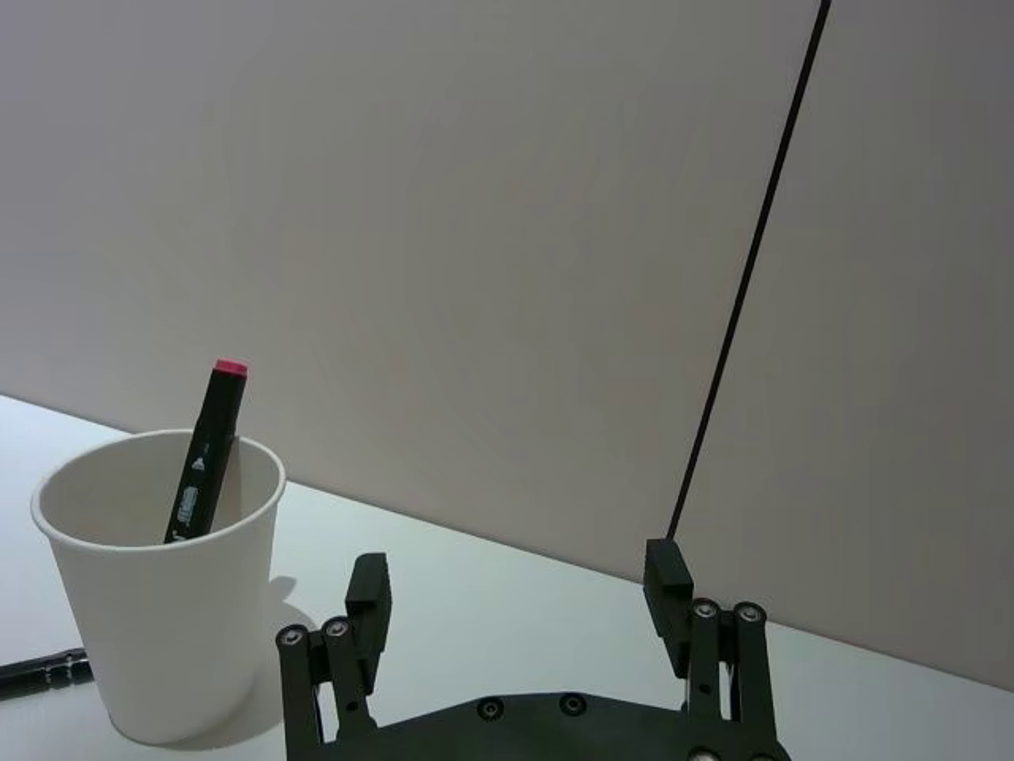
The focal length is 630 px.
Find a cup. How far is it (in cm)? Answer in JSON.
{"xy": [157, 596], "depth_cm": 23.6}
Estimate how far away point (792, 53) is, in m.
0.283
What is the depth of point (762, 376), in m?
0.341
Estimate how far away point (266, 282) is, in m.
0.416
